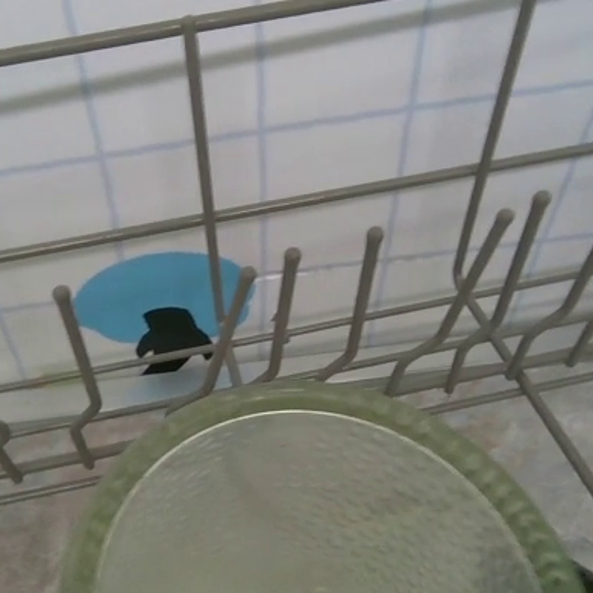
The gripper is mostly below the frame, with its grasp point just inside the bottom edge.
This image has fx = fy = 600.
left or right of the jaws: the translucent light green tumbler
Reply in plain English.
That's right.
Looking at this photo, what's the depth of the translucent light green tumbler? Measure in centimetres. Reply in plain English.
The depth is 9.7 cm.
